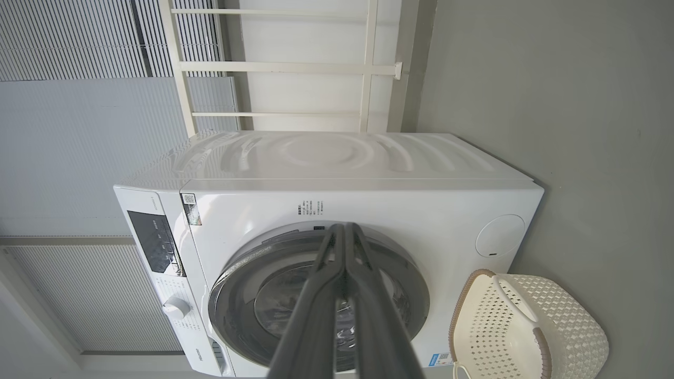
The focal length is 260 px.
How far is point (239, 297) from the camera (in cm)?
49.6
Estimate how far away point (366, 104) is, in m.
1.035
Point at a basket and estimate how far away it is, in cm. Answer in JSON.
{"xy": [520, 335], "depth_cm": 54.9}
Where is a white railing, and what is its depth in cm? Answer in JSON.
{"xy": [183, 66], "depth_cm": 92.4}
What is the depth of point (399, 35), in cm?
101.7
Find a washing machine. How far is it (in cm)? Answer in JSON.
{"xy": [233, 204], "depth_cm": 43.2}
